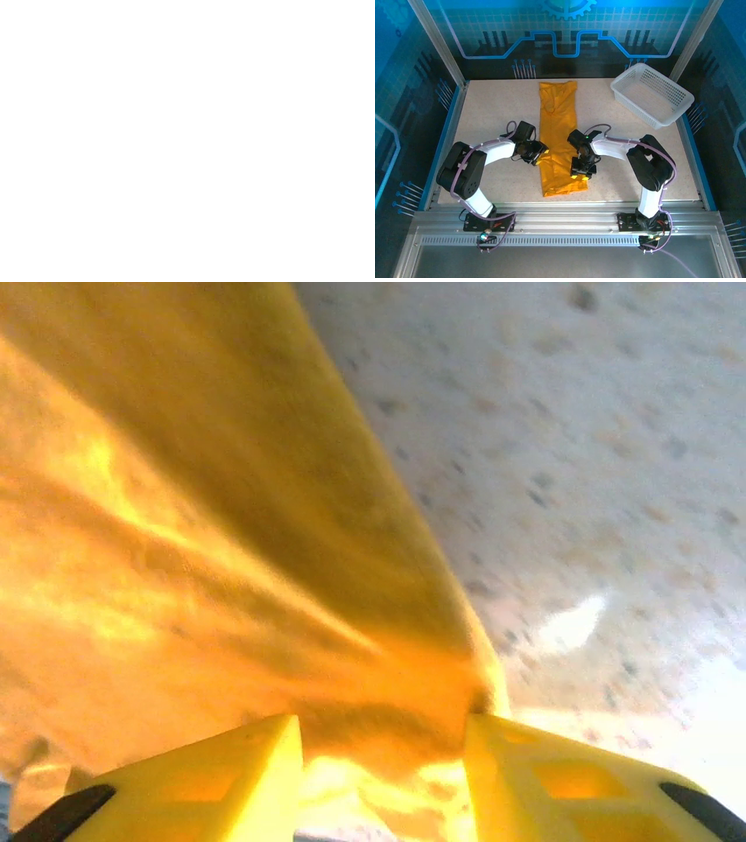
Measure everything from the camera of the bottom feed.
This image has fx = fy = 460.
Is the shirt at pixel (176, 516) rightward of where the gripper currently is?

no

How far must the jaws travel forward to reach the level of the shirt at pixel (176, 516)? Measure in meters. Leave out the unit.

0.01

